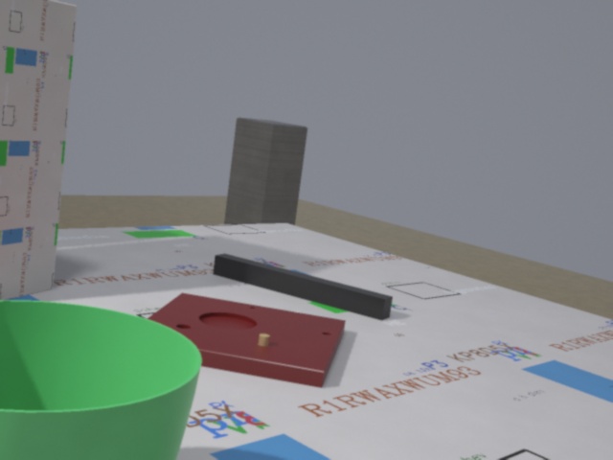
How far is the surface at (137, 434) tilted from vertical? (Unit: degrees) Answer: 7
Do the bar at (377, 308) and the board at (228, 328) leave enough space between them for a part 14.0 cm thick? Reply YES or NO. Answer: NO.
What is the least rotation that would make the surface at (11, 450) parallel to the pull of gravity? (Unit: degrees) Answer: 8
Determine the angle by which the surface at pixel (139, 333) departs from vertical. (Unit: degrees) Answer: 5
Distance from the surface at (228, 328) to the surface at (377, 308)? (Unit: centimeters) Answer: 17.3
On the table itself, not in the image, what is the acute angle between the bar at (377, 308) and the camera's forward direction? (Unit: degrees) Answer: 61
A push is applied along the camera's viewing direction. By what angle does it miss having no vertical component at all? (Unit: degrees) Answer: 9
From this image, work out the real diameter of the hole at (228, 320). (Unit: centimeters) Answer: 4.6
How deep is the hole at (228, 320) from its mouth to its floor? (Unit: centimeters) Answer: 0.4
